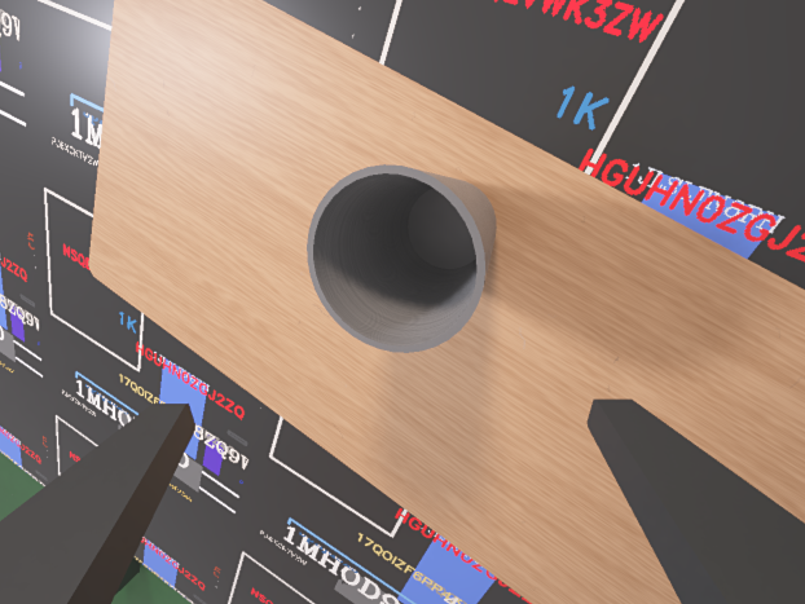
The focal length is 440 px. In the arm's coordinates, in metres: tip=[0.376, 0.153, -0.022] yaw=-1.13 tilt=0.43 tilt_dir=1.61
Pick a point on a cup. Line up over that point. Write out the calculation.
Cup: pixel (401, 255)
Spot straight below the gripper: (470, 300)
Gap right in the image: about -0.052 m
Gap up in the image: about -0.002 m
Image right, in the arm's axes = (cos(yaw), sin(yaw)) = (cos(-1.13), sin(-1.13)) = (0.427, -0.904)
Image up, in the arm's axes = (-sin(yaw), cos(yaw)) = (0.904, 0.427)
Move = gap right * image right + gap up * image up = -0.052 * (0.427, -0.904) + (-0.002) * (0.904, 0.427) = (-0.024, 0.046) m
New position = tip + move = (0.376, 0.153) + (-0.024, 0.046) = (0.352, 0.199) m
Length of the move = sqrt((-0.024)^2 + 0.046^2) = 0.052 m
Lined up before moving (within 0.02 m)? 0.052 >= 0.02, so no
